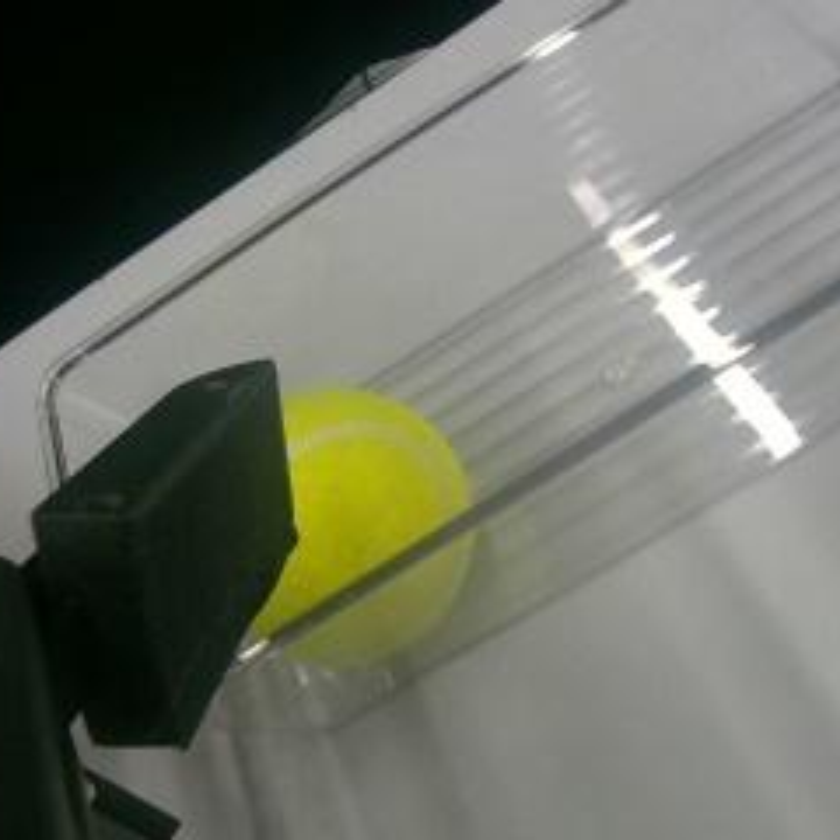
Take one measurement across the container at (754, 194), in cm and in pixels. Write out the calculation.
Actual size ≈ 13.3 cm
Opposite edges: (536, 51), (785, 457)
Size in pixels = √((785 - 536)² + (457 - 51)²) = 476 px
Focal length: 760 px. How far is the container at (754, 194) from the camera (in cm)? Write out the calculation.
Distance from the camera = focal length × actual size / size in pixels = 760 × 13.3 / 476 = 21.2 cm
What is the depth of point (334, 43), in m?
1.213
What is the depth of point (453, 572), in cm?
17.8
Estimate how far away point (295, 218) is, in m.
0.195
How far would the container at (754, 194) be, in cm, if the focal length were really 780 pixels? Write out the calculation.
Distance from the camera = focal length × actual size / size in pixels = 780 × 13.3 / 476 = 21.8 cm
